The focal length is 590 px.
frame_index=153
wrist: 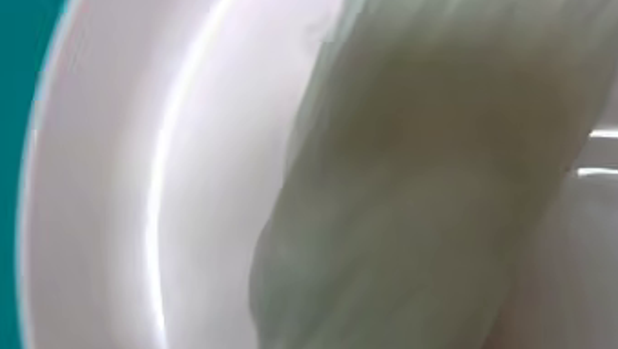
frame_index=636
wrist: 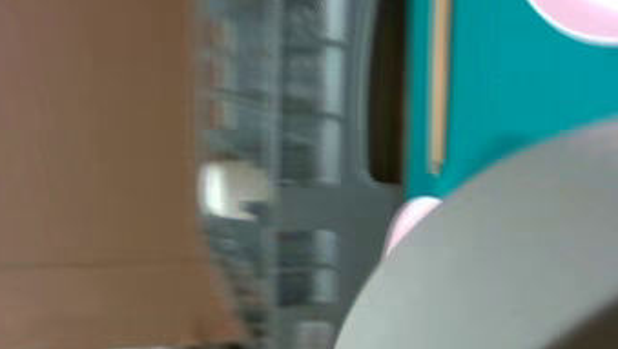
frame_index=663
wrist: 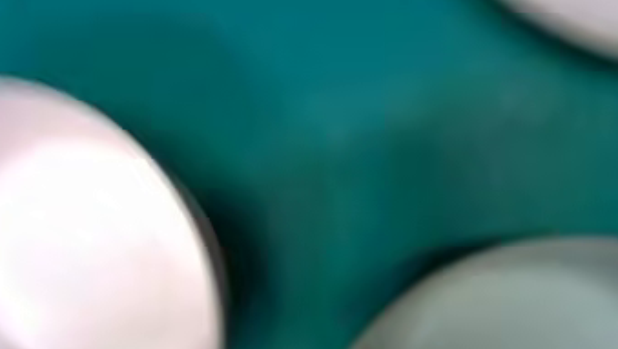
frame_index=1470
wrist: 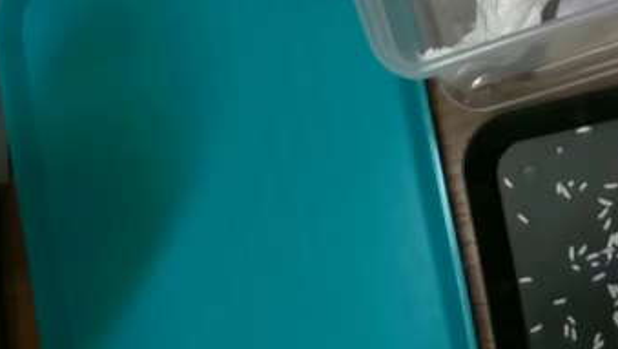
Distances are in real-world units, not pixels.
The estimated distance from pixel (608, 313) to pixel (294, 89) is 21 centimetres.
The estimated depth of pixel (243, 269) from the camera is 37 centimetres.
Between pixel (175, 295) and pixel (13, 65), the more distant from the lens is pixel (13, 65).
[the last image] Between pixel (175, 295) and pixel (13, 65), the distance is 22 centimetres.
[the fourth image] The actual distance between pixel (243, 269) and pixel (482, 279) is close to 15 centimetres.
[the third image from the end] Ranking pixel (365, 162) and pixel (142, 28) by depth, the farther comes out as pixel (142, 28).
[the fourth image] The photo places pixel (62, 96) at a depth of 44 centimetres.
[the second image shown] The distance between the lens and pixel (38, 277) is 96 centimetres.
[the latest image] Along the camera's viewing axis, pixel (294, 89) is 36 centimetres out.
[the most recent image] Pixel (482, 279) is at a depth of 30 centimetres.
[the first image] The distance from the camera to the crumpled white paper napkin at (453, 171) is 10 centimetres.
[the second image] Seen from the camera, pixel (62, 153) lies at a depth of 95 centimetres.
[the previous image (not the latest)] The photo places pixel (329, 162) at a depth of 19 centimetres.
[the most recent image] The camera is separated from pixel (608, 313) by 28 centimetres.
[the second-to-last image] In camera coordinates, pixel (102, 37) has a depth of 20 centimetres.
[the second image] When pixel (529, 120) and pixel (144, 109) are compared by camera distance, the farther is pixel (144, 109).
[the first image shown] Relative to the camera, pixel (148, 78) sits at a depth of 10 centimetres.
